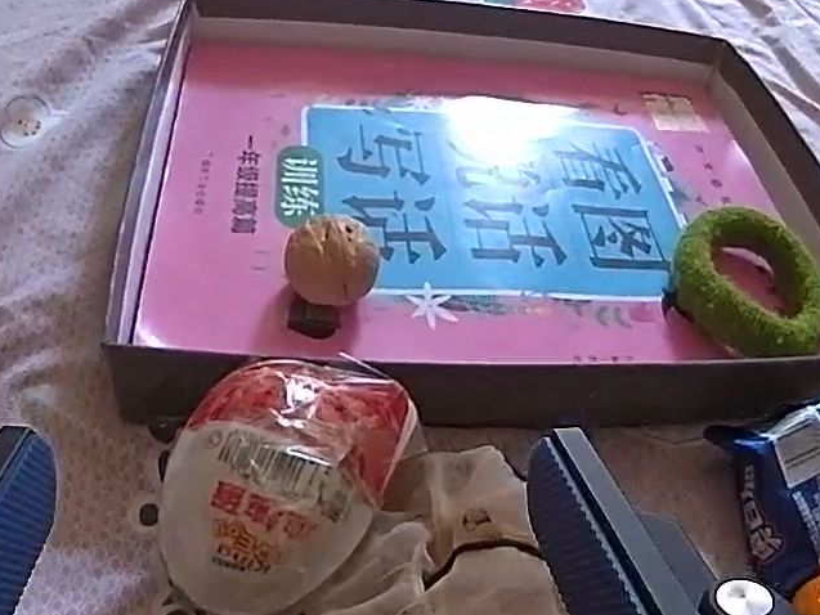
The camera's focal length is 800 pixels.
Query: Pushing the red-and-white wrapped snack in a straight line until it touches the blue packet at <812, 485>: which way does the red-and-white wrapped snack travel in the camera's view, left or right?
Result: Right.
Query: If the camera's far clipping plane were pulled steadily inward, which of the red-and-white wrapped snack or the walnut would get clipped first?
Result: The walnut.
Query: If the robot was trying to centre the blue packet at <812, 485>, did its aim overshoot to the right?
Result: No.
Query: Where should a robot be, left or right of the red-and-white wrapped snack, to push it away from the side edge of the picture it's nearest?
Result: Left.
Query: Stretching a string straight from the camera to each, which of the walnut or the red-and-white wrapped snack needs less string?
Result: The red-and-white wrapped snack.
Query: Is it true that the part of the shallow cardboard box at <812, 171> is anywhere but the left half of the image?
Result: Yes.
